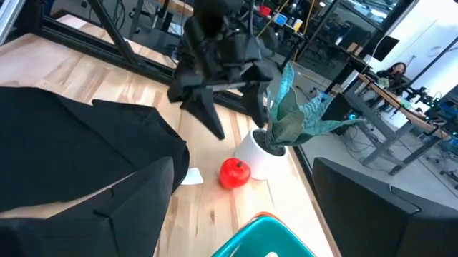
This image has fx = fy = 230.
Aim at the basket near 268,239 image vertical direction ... down
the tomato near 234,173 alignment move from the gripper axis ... 0.1 inches to the right, 6.6 inches down
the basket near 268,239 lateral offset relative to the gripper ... 1.8 inches to the right
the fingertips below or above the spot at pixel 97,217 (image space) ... above
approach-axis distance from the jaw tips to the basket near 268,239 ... 5.9 inches
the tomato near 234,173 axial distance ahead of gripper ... 10.5 inches
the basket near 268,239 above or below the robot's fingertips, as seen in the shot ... below
